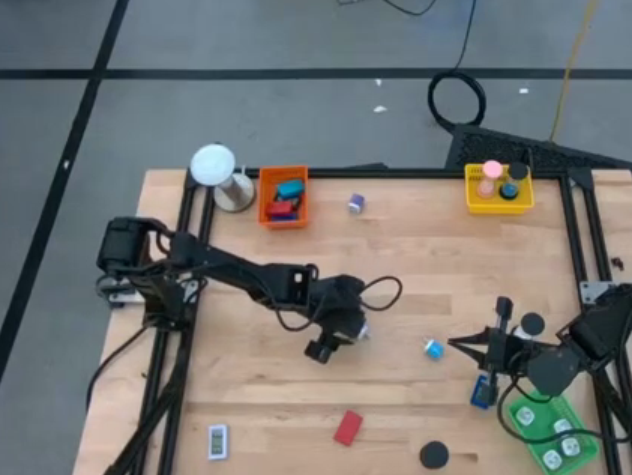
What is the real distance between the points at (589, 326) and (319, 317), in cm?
46.8
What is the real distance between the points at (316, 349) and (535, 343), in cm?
40.9
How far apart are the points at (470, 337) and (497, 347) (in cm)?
8.7
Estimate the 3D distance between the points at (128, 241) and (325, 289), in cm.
31.1
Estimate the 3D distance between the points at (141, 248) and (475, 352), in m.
0.54
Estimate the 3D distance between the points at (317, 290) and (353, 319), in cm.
10.6
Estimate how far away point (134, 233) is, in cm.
69.4
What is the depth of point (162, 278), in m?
0.85
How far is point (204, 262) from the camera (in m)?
0.72
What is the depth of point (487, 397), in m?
0.75
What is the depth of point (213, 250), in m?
0.73
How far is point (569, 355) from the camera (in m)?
0.67
